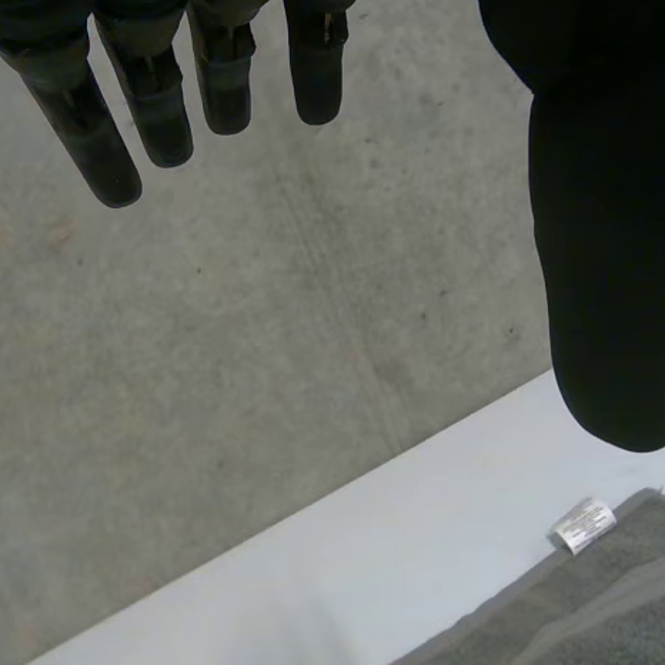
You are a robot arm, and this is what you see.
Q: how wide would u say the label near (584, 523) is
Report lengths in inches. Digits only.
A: 1.3
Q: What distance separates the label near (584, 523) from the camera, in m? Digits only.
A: 0.454
